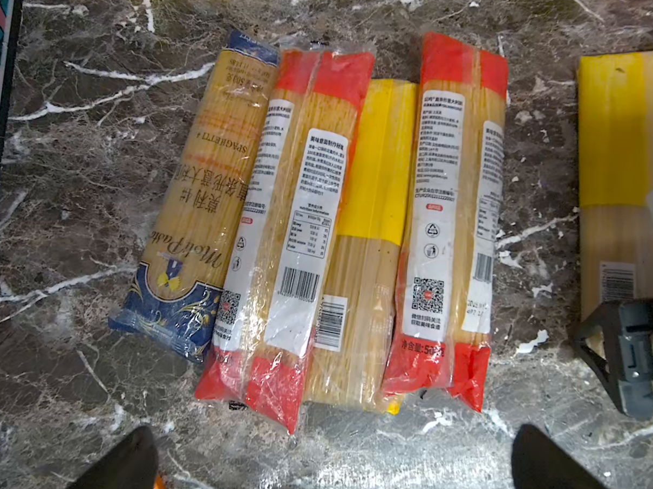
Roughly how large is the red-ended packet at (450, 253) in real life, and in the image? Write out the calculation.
Real size ≈ 26.4 cm
Endpoints: (434, 387), (475, 48)
Apparent size = √((475 - 434)² + (387 - 48)²) = 341 px
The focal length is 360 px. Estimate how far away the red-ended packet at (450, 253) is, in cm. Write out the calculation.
Distance = focal length · real size / apparent size = 360 · 26.4 / 341 = 27.9 cm
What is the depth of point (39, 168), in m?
0.336
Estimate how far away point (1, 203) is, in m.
0.330
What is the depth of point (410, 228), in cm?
28.7
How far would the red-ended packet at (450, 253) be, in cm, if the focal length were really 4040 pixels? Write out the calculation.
Distance = focal length · real size / apparent size = 4040 · 26.4 / 341 = 312.8 cm
